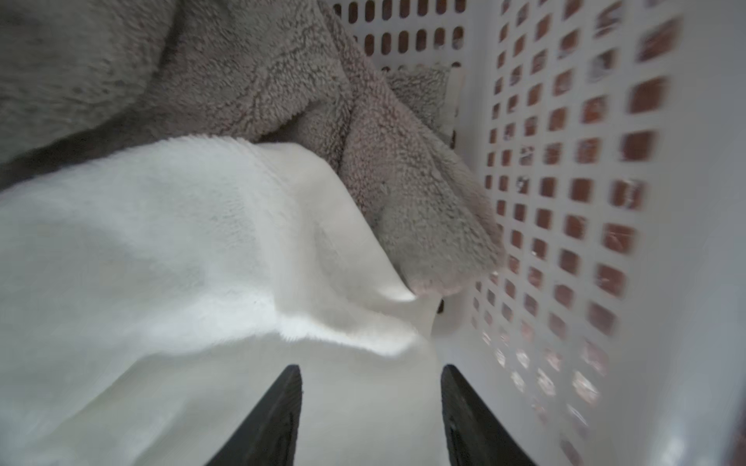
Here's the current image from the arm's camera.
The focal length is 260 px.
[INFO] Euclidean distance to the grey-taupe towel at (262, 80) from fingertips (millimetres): 112
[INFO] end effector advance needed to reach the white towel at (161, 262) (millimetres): 26
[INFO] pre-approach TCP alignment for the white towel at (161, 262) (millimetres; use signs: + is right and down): [-81, -32]
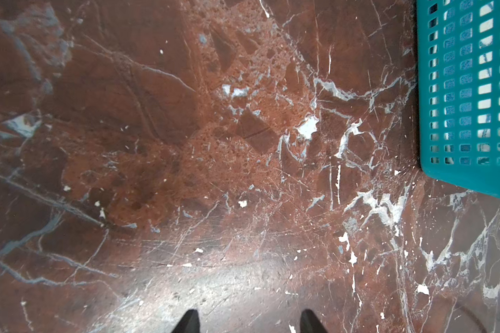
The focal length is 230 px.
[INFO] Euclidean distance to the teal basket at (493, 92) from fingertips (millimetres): 248
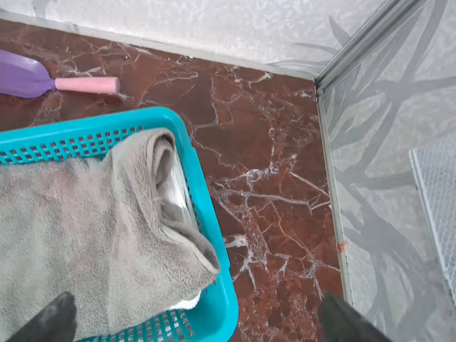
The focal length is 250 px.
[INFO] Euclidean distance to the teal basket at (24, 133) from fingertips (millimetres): 277
